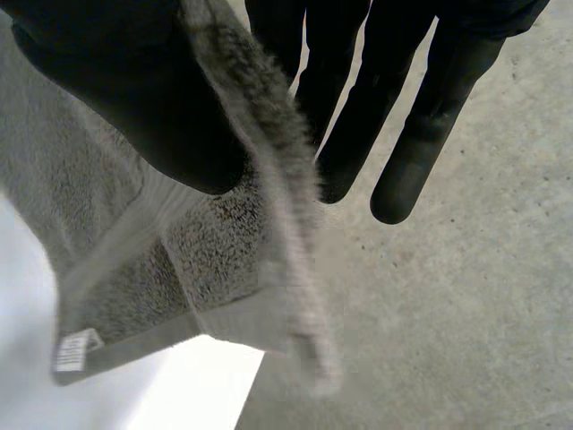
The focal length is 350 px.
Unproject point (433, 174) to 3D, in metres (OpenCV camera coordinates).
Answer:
(0.282, -0.071, 0.660)

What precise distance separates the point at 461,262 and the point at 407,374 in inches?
11.93

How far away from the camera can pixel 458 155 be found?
25.18 inches

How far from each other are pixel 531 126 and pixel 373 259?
36.8 cm

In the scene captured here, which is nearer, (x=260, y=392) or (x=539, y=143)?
(x=539, y=143)

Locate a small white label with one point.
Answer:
(75, 350)

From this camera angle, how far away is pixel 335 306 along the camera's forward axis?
797mm

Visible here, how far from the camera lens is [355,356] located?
826 mm

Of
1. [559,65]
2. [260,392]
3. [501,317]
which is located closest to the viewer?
[559,65]

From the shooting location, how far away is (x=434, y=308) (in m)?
0.742

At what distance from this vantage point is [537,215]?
64.0 centimetres

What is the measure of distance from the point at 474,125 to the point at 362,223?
0.270 m

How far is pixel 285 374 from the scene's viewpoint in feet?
2.917

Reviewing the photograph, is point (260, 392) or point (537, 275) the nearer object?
point (537, 275)

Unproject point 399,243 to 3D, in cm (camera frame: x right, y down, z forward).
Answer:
(23.6, 6.3, 71.6)

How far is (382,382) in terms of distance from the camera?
83.1 centimetres

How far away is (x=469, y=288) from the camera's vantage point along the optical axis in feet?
2.337

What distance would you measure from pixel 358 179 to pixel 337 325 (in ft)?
1.132
